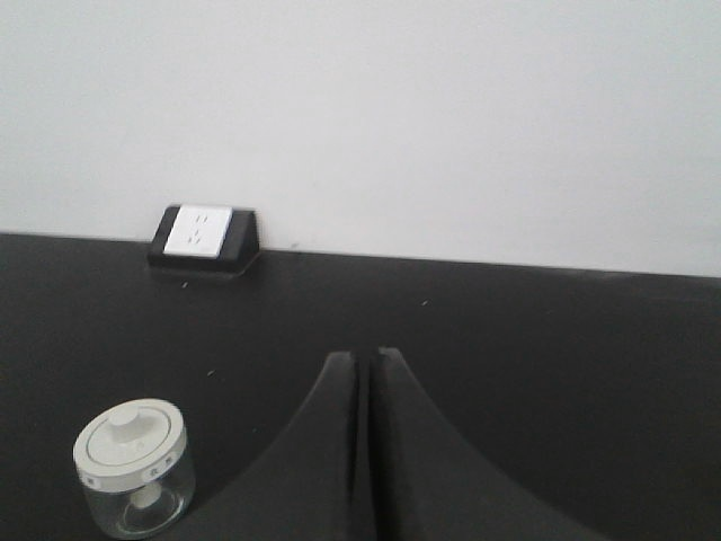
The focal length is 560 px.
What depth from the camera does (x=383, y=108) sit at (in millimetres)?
758

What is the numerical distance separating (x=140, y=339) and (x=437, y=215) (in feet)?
1.450

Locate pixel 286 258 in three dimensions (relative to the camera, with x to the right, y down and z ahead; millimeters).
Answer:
(-121, 10, 866)

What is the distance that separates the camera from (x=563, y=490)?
472 mm

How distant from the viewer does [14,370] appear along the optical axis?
2.096 feet

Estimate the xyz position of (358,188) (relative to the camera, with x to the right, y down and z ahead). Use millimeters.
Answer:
(-7, -95, 824)

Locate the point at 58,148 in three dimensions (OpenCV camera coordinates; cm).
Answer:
(-49.3, -16.8, 89.1)

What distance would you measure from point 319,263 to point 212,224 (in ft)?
0.577

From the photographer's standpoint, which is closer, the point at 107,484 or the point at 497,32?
the point at 107,484

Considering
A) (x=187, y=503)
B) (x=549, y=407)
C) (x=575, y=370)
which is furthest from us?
(x=575, y=370)

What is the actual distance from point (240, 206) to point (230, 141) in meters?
0.108

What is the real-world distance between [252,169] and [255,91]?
0.120 metres

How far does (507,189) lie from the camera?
0.781 meters

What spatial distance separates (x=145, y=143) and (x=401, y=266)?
440 millimetres

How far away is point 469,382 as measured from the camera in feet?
1.954

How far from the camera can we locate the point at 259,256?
87.7 cm

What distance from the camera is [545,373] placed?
1.990 feet

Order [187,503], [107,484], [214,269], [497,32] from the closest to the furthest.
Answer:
[107,484]
[187,503]
[497,32]
[214,269]

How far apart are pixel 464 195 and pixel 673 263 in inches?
12.15

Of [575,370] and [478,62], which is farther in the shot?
[478,62]

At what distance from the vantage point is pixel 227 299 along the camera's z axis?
2.503 feet

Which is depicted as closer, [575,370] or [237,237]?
[575,370]

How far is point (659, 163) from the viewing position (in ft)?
2.381
